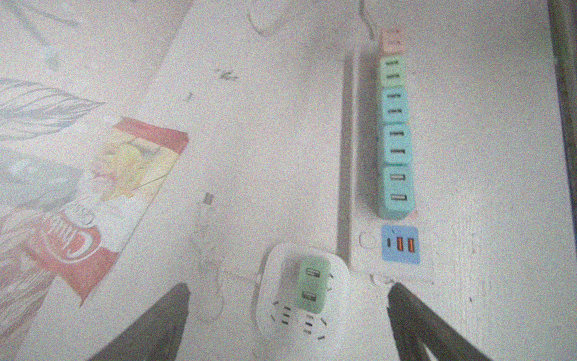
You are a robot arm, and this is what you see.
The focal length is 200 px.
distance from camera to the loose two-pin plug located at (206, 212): 12 inches.
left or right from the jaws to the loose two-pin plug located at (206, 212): Left.
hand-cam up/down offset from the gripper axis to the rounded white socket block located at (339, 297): Down: 4 inches.
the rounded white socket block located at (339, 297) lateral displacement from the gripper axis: Right: 2 inches.
